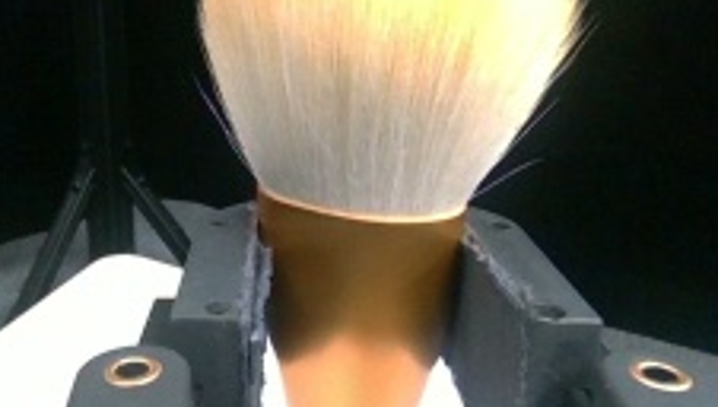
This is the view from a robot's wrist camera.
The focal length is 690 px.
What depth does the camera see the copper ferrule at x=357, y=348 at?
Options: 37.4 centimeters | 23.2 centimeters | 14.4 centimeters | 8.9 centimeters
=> 8.9 centimeters
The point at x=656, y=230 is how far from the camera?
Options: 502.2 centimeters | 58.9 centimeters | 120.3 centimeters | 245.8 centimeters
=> 120.3 centimeters
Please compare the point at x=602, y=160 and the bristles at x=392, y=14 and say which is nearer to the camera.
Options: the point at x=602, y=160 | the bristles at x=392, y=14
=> the bristles at x=392, y=14
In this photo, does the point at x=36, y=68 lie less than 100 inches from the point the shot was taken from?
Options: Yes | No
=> Yes
